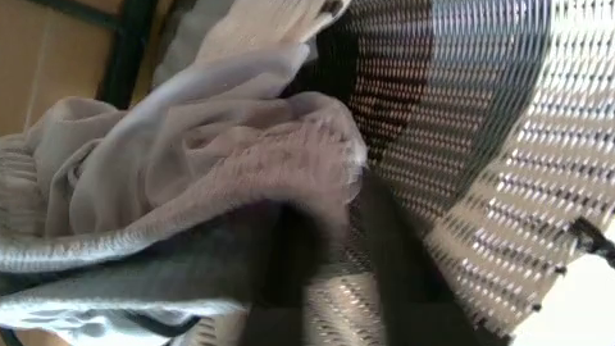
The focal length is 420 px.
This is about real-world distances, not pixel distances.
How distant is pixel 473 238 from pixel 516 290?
7.8 cm

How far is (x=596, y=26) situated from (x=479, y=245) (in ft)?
0.826

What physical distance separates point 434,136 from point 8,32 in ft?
1.657

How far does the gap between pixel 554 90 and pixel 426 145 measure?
0.162 metres

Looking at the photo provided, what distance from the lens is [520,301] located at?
1.126 feet

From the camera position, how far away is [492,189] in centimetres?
45.7

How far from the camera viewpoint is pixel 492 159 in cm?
48.1

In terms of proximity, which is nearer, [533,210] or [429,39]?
[533,210]

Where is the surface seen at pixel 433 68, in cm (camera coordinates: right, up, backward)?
(17.6, 14.5, -58.8)

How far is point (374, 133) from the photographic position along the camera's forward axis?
25.54 inches

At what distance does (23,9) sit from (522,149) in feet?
1.811

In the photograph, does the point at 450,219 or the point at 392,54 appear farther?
the point at 392,54

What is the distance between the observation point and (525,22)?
480 millimetres

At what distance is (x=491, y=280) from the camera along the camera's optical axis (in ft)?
1.233

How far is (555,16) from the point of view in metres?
0.454

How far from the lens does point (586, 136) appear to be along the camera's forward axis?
1.365 ft

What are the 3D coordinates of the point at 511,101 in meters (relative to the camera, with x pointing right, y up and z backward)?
(0.239, 0.083, -0.489)

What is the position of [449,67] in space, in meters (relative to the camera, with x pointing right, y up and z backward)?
(0.193, 0.144, -0.574)

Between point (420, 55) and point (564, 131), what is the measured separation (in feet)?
0.762

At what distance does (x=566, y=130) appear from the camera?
17.03 inches
